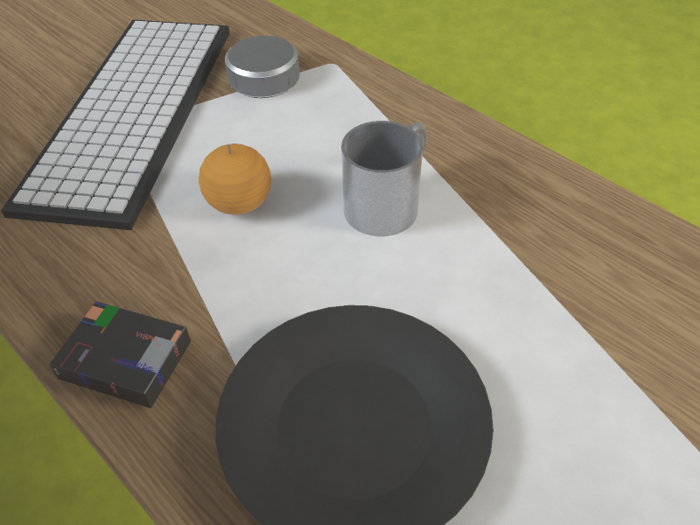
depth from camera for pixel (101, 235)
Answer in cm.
66.5

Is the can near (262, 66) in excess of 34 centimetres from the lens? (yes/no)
Yes

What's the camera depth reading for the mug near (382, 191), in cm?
61.3

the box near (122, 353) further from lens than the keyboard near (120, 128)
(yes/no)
No

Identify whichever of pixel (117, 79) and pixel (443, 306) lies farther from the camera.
pixel (117, 79)

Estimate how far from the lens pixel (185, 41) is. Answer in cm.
86.1

